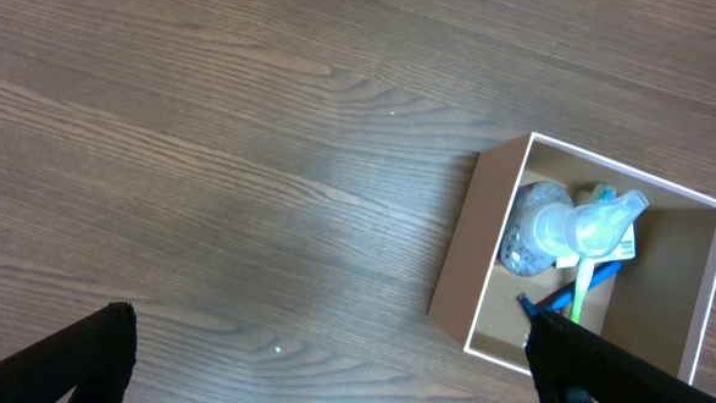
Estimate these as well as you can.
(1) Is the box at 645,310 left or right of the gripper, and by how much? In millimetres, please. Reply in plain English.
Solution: With respect to the gripper tips, the lateral displacement of the box at 645,310 is 295 mm right.
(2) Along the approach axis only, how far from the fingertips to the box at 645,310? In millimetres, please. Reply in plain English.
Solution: Looking down the gripper's axis, the fingertips are behind the box at 645,310 by 213 mm.
